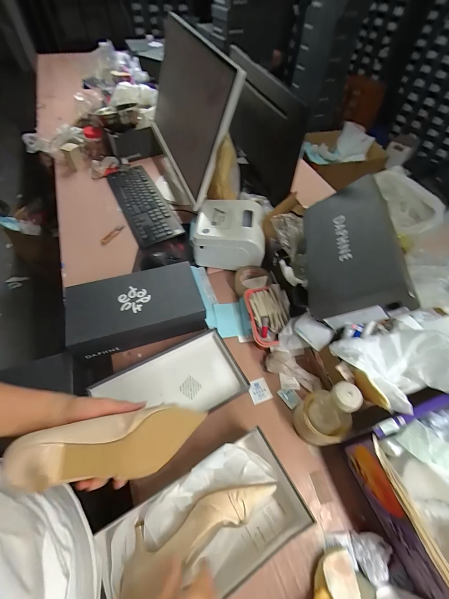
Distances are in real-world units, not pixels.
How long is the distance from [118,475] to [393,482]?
1.245 ft

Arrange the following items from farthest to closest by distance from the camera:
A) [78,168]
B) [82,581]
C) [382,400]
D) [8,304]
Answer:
[8,304]
[78,168]
[382,400]
[82,581]

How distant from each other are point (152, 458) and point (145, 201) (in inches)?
30.78

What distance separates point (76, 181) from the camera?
38.69 inches

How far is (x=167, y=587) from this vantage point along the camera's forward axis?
301 millimetres

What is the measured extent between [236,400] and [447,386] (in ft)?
1.227

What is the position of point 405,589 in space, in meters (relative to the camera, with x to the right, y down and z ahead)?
(0.278, 0.446, 0.404)

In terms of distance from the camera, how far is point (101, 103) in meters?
1.121

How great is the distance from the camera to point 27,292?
4.986 feet

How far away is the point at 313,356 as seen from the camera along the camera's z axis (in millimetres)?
606

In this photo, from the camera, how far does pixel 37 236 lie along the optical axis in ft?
4.085

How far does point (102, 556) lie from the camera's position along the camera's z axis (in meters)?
0.372

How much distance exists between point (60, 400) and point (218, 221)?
0.549m

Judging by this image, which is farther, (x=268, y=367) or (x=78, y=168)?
(x=78, y=168)

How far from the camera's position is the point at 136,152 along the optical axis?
3.398ft

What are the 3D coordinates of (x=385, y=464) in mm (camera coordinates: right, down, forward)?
(235, 242, 385)

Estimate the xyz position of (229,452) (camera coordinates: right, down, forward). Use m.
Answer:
(0.008, 0.258, 0.443)

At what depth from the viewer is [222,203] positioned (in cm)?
75.7

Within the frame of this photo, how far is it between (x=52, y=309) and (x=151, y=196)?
107.9 centimetres

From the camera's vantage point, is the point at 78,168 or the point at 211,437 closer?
the point at 211,437

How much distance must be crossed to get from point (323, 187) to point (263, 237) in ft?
0.704

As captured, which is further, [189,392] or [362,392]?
[189,392]

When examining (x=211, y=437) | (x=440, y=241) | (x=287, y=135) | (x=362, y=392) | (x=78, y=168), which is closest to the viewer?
(x=362, y=392)
